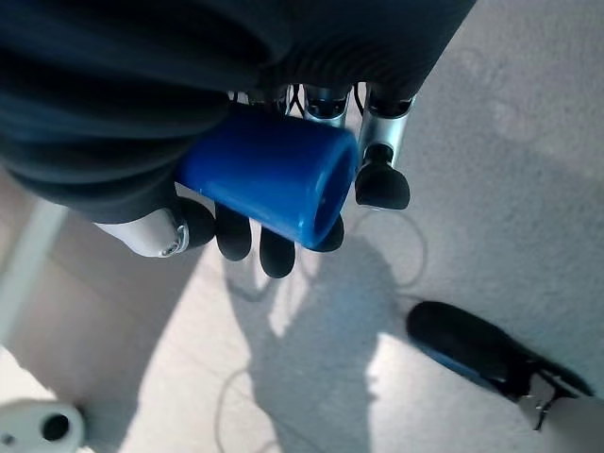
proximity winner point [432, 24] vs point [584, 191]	point [432, 24]
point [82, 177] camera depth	6.0 centimeters
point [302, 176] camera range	7.8 centimeters
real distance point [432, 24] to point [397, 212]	35.7 centimeters
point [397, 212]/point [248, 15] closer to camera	point [248, 15]
